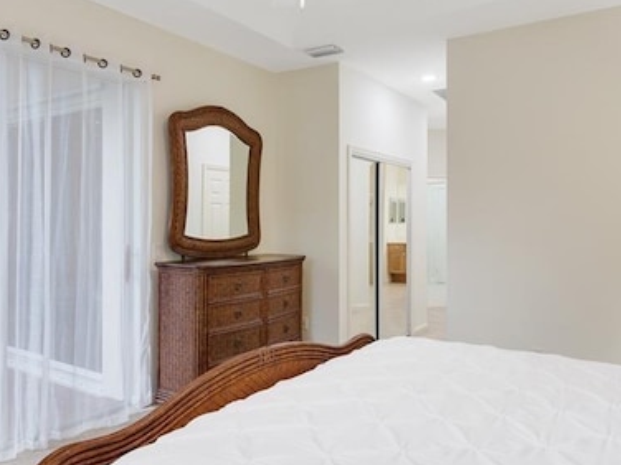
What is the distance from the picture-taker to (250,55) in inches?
163

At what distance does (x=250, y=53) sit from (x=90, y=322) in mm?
2317

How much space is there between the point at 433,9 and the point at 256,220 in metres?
2.02

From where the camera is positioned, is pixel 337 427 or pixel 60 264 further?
pixel 60 264

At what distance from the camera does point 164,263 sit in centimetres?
351

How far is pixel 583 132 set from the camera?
3.34 meters

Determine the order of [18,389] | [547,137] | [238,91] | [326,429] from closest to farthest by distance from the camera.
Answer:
1. [326,429]
2. [18,389]
3. [547,137]
4. [238,91]

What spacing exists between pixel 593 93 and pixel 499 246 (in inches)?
43.9

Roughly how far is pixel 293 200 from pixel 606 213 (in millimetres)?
2350

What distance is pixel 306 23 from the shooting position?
3860 millimetres

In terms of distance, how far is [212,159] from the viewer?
394cm

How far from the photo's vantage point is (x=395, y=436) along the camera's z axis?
4.17 ft

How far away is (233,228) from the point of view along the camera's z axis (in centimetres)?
409

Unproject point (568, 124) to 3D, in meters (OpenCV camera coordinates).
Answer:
(1.63, -0.69, 3.39)

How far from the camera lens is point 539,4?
10.5ft

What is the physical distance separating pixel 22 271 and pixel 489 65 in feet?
10.5

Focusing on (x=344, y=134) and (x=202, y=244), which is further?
(x=344, y=134)

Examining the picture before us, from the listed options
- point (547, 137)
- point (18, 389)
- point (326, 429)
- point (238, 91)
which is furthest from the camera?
point (238, 91)

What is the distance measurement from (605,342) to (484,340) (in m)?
0.71

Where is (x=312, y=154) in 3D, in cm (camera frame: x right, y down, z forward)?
(2, -67, 447)

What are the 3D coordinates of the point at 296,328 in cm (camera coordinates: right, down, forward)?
(-11, 75, 418)

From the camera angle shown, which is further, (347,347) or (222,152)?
(222,152)

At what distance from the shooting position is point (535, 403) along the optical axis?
1.53 meters
